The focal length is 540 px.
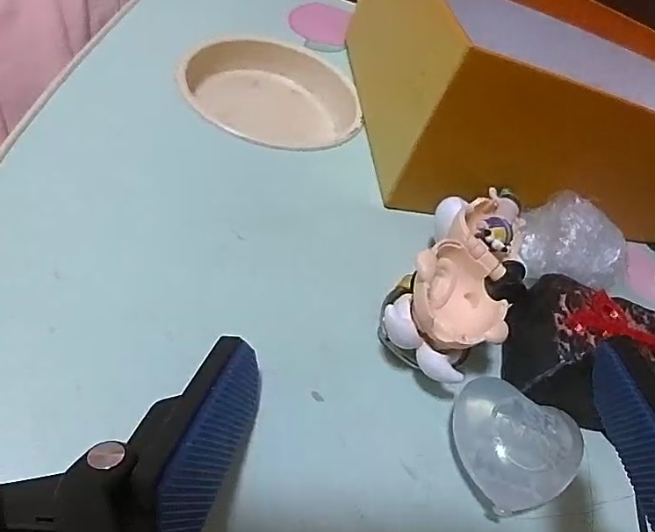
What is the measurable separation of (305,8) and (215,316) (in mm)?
201

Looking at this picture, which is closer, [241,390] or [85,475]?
[85,475]

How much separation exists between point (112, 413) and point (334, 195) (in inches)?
4.08

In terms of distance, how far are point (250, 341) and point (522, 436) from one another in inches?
2.98

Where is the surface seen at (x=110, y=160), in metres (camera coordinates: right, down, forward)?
(-0.070, -0.031, 0.159)

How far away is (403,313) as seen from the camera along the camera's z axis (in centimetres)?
13.5

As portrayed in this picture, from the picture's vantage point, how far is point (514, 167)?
0.576ft

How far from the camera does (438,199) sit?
186 mm

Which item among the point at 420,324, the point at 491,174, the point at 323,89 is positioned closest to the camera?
the point at 420,324

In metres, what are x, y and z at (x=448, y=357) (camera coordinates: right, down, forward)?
(0.030, 0.024, 0.134)

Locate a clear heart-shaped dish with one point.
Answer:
(514, 453)

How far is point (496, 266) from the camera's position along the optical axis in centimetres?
14.8

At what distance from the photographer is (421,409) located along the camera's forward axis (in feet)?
0.454

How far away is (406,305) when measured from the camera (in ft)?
0.447

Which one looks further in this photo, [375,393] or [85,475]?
[375,393]

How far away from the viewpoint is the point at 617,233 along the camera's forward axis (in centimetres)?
16.6

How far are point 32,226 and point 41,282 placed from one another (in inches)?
0.75

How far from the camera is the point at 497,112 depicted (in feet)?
0.511
